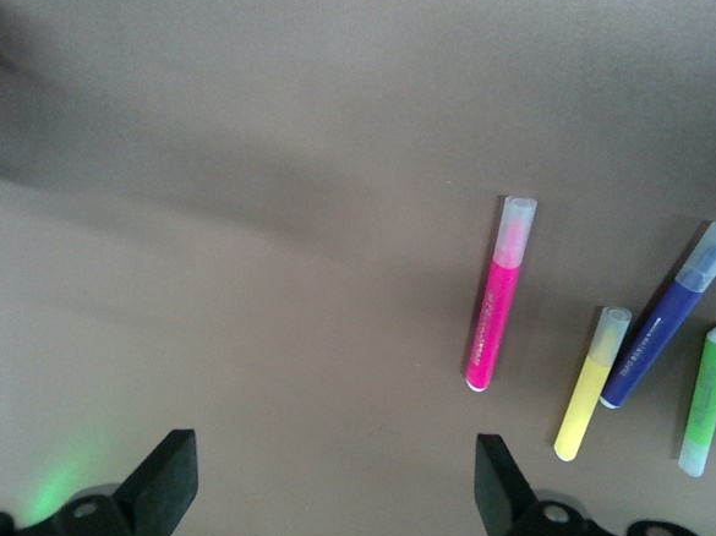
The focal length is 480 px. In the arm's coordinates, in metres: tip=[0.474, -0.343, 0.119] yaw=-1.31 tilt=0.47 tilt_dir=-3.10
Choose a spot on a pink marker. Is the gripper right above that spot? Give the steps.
Pink marker: at (518, 209)
Spot straight below the gripper: (370, 274)
Gap right in the picture ≈ 0.076 m
Gap up in the picture ≈ 0.046 m
Picture right, in the arm's axes = (cos(yaw), sin(yaw)) = (cos(-1.31), sin(-1.31)) = (0.258, -0.966)
Picture up, in the arm's axes = (-sin(yaw), cos(yaw)) = (0.966, 0.258)
Move = gap right * picture right + gap up * picture up = 0.076 * (0.258, -0.966) + 0.046 * (0.966, 0.258) = (0.064, -0.062) m
New position = tip + move = (0.474, -0.343) + (0.064, -0.062) = (0.538, -0.405) m
Length of the move = sqrt(0.064^2 + (-0.062)^2) = 0.089 m
Lined up (within 0.02 m)? 0.089 >= 0.02, so no
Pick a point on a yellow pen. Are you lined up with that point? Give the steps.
Yellow pen: at (613, 321)
Spot straight below the gripper: (370, 274)
Gap right in the picture ≈ 0.140 m
Gap up in the picture ≈ -0.023 m
Picture right, in the arm's axes = (cos(yaw), sin(yaw)) = (cos(-1.31), sin(-1.31)) = (0.258, -0.966)
Picture up, in the arm's axes = (-sin(yaw), cos(yaw)) = (0.966, 0.258)
Move = gap right * picture right + gap up * picture up = 0.140 * (0.258, -0.966) + (-0.023) * (0.966, 0.258) = (0.014, -0.141) m
New position = tip + move = (0.474, -0.343) + (0.014, -0.141) = (0.488, -0.484) m
Length of the move = sqrt(0.014^2 + (-0.141)^2) = 0.142 m
Lined up (within 0.02 m)? 0.142 >= 0.02, so no
